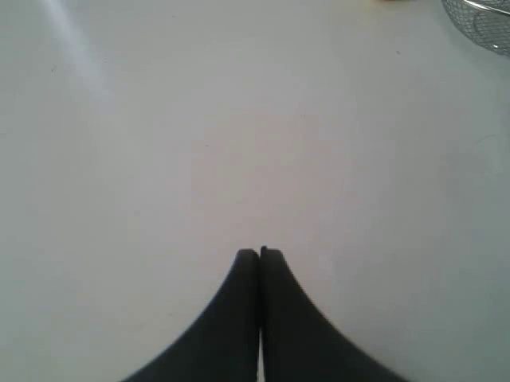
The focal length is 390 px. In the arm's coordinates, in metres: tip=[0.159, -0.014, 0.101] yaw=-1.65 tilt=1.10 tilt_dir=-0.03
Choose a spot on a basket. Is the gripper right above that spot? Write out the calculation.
Basket: pixel (486, 20)
Where the gripper would land: (275, 378)
Gap right in the picture ~ 0.196 m
Gap up in the picture ~ 0.277 m
Picture right, in the arm's axes = (cos(yaw), sin(yaw)) = (cos(-1.65), sin(-1.65)) = (-0.079, -0.997)
Picture up, in the arm's axes = (-sin(yaw), cos(yaw)) = (0.997, -0.079)
Move = gap right * picture right + gap up * picture up = 0.196 * (-0.079, -0.997) + 0.277 * (0.997, -0.079) = (0.261, -0.217) m
New position = tip + move = (0.159, -0.014) + (0.261, -0.217) = (0.420, -0.231) m
Distance to move = sqrt(0.261**2 + (-0.217)**2) = 0.339 m
Lined up (within 0.02 m)? 0.339 >= 0.02, so no
